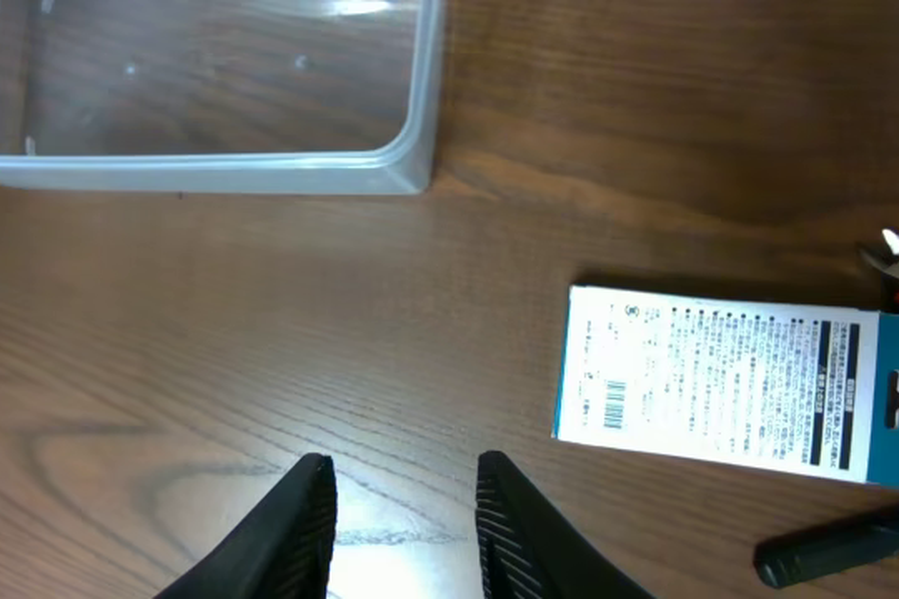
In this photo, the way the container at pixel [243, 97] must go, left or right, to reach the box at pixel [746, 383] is right.
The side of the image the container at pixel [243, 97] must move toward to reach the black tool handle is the right.
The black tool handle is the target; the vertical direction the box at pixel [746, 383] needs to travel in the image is down.
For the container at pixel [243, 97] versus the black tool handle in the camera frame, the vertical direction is up.
